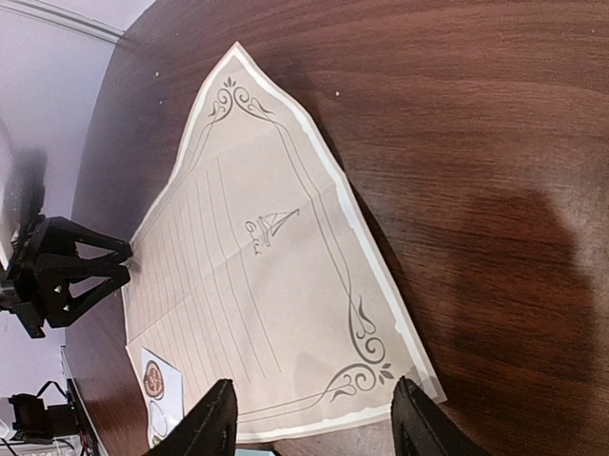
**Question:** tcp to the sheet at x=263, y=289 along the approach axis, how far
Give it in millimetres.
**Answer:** Approximately 61 millimetres.

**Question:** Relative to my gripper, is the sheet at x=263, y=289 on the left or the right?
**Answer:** Left, judging by the image.

